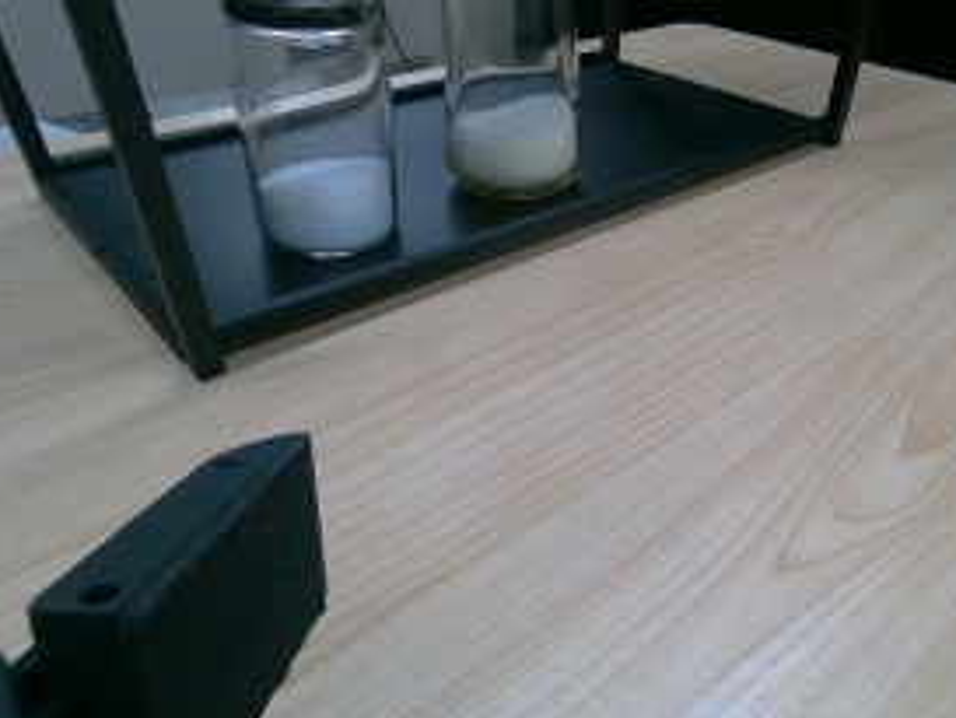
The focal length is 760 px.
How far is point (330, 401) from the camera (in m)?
0.254
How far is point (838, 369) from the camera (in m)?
0.280
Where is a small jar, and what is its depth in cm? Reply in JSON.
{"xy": [313, 92], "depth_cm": 28.0}
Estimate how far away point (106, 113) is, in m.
0.200
